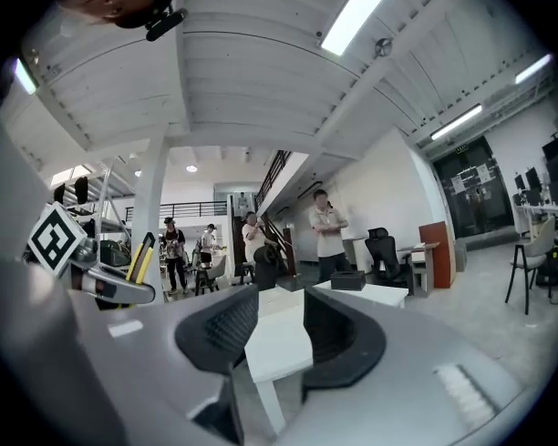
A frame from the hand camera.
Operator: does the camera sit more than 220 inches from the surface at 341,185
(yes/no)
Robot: no
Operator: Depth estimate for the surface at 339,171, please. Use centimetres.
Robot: 331.1 centimetres
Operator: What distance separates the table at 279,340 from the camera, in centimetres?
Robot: 40.9 centimetres
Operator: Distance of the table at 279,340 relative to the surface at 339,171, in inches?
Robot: 148.3 inches
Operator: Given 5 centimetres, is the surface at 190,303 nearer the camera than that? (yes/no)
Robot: no
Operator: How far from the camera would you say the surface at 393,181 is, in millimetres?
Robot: 2047 millimetres
